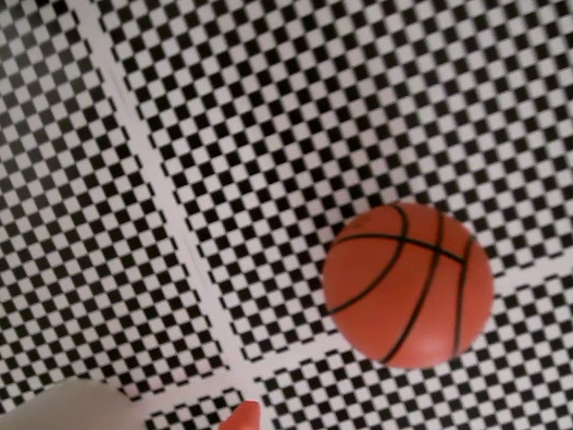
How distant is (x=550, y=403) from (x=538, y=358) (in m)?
0.025

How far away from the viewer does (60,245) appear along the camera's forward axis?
190mm

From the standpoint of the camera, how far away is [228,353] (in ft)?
0.627

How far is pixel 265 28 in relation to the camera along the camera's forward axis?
0.162 metres

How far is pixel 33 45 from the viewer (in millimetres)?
174

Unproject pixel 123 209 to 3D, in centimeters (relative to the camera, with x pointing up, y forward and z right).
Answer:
(0.3, 18.2, -7.6)

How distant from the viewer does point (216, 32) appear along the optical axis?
164mm

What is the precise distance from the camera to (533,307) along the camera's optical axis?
0.171 m

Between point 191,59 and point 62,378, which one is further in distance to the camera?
point 62,378

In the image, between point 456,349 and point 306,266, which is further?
point 306,266

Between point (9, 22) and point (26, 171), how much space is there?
66mm

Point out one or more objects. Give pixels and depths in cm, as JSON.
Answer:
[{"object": "basketball", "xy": [409, 284], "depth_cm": 11.7}]

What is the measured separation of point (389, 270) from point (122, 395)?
0.153m

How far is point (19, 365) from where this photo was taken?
205mm

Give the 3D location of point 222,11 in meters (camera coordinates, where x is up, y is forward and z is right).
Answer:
(0.086, 0.162, -0.027)

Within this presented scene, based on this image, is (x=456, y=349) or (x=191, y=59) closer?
(x=456, y=349)

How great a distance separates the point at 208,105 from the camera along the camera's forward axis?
169 mm

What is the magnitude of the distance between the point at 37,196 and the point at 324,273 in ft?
0.468
